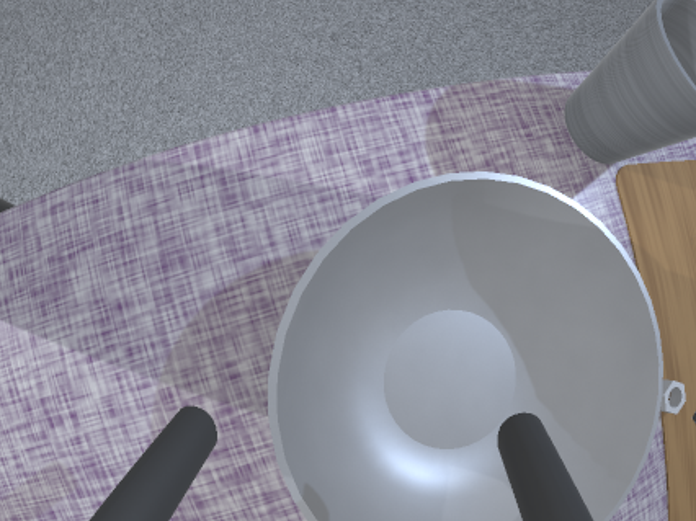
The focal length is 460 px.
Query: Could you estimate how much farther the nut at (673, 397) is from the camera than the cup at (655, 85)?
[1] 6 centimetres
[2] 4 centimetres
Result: 1
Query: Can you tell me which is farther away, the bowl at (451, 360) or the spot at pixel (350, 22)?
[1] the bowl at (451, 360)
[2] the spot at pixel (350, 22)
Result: 2
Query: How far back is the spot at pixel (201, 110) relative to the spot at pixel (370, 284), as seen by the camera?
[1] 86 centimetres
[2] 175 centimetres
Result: 1
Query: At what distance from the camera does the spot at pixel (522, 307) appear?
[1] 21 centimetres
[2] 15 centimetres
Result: 1
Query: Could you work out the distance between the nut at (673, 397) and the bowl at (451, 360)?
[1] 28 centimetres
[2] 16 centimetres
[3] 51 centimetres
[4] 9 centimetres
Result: 2
